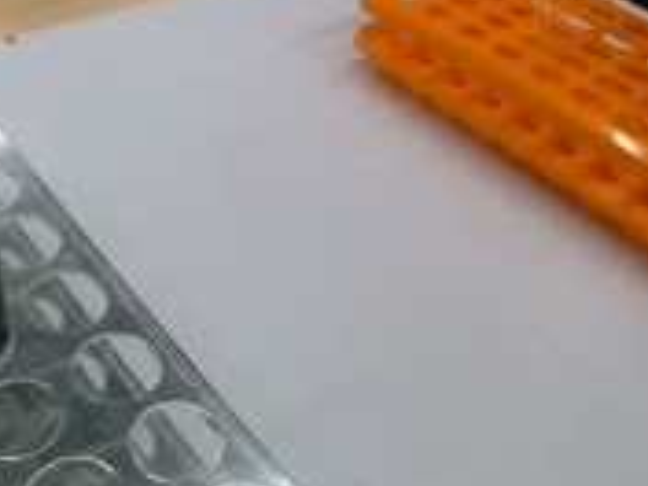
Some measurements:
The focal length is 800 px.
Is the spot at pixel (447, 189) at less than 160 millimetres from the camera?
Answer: no
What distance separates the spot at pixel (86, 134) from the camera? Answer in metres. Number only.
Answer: 0.352
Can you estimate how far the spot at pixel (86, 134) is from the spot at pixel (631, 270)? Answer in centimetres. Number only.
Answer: 24.7
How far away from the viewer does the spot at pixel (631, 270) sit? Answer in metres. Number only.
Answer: 0.351
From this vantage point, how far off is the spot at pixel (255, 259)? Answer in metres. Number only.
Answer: 0.316
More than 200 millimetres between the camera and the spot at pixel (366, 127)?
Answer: yes
